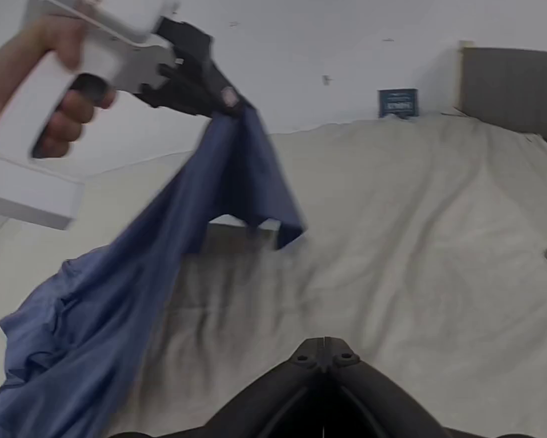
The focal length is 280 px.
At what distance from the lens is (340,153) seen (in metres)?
0.708

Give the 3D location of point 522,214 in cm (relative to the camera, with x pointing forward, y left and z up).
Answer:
(34.6, -41.1, 0.9)

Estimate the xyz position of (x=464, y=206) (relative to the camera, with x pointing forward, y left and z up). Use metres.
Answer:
(0.397, -0.316, 0.023)

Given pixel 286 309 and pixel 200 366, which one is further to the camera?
pixel 286 309

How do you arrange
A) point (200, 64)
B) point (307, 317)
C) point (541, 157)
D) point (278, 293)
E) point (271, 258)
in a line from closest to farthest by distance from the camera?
1. point (200, 64)
2. point (307, 317)
3. point (278, 293)
4. point (271, 258)
5. point (541, 157)

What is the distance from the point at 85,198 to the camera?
0.821 m

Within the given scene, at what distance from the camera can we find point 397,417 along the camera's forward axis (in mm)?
55

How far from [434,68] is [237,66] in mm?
831

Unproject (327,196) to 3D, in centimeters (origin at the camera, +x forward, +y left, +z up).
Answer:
(51.7, -9.9, 4.2)

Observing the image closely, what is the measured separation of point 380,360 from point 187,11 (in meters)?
1.257

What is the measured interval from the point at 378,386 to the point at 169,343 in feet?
0.966

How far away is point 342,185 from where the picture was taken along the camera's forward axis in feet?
1.794

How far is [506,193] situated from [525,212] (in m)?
0.063

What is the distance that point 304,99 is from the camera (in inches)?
42.67

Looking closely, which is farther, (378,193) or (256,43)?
(256,43)

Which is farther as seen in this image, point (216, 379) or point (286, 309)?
point (286, 309)

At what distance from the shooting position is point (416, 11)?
0.857 m

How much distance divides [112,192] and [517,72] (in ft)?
4.305

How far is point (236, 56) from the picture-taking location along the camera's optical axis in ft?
3.294

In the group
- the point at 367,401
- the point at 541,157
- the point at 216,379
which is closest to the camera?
the point at 367,401

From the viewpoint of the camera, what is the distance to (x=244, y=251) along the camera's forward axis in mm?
423

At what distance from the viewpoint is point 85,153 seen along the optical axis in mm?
1197

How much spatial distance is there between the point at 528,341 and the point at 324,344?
26.5cm
